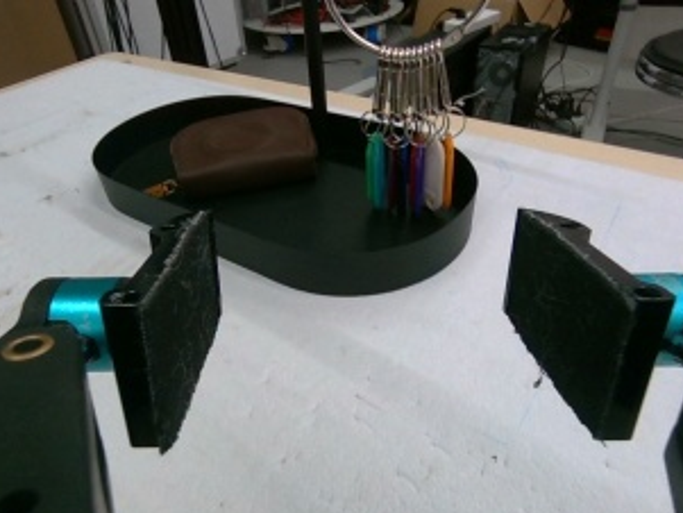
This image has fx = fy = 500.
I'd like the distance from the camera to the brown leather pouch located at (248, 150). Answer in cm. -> Roughly 35.3 centimeters
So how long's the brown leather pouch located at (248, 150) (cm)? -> Roughly 10.1 centimeters
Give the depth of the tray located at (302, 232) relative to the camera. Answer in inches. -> Roughly 12.5 inches
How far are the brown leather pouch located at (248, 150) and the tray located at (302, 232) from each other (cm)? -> Roughly 8.1 centimeters
